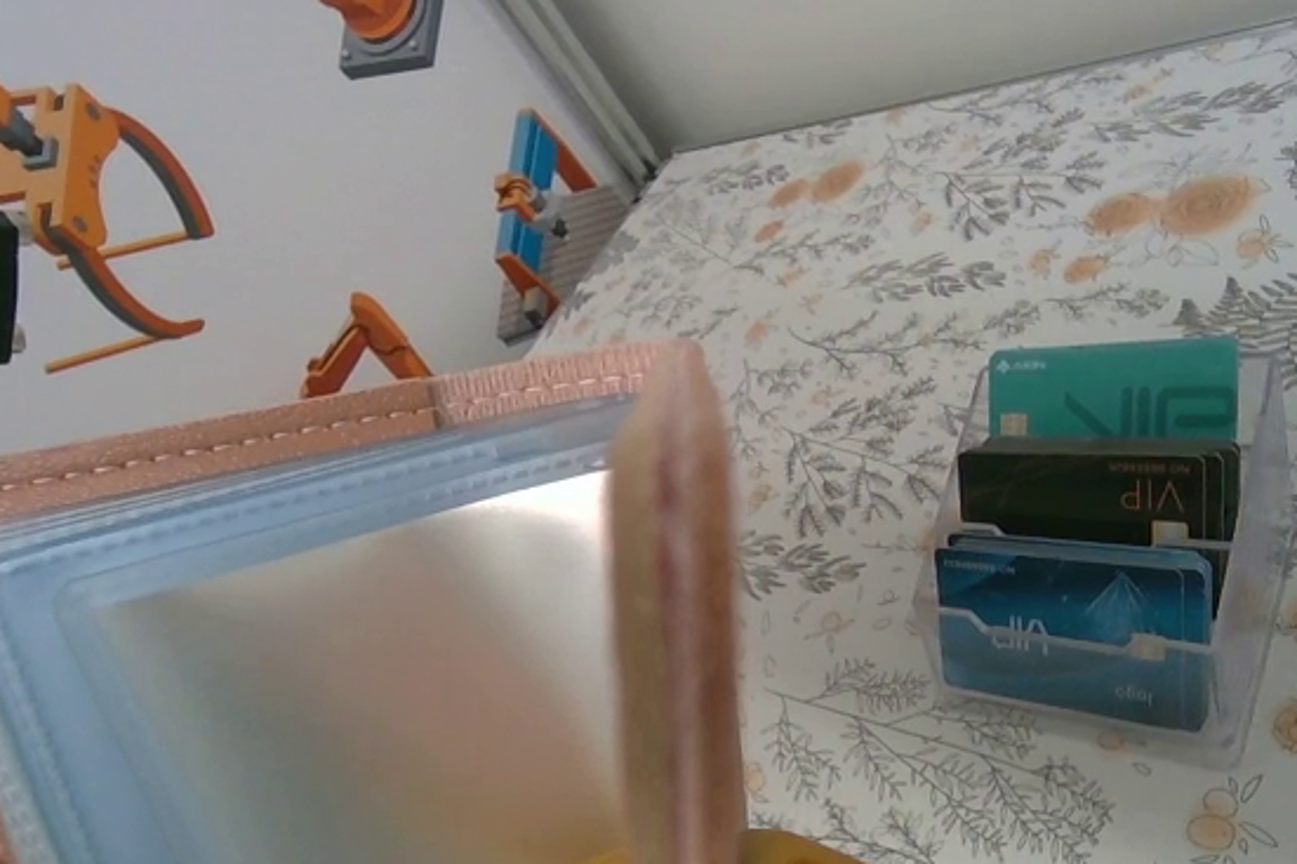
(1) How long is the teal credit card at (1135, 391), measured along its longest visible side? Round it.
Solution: 0.08 m
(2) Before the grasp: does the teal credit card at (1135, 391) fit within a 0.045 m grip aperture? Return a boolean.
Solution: True
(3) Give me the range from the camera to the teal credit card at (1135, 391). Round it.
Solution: 0.32 m
